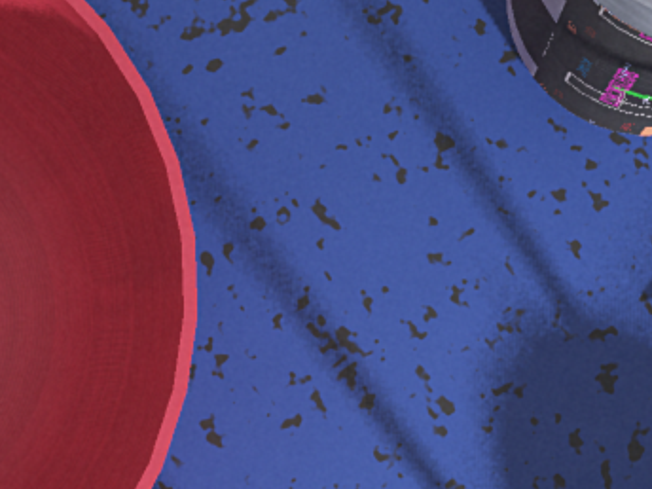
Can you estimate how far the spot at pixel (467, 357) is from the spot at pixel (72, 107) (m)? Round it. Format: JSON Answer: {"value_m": 0.12}
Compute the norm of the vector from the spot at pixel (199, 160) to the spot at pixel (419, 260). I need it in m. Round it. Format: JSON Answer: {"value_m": 0.06}
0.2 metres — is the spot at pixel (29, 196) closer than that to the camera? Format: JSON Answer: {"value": false}
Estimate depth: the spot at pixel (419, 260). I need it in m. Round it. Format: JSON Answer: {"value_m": 0.50}
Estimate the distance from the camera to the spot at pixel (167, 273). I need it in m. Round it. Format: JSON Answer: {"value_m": 0.45}
